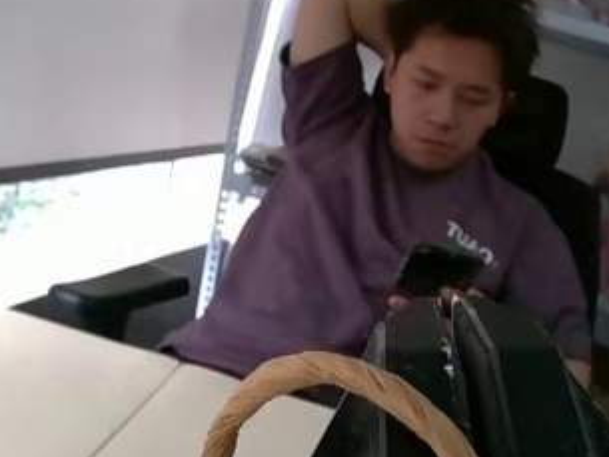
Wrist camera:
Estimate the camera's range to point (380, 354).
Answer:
76 millimetres
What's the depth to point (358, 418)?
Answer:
72 millimetres
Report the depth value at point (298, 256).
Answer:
1012 millimetres
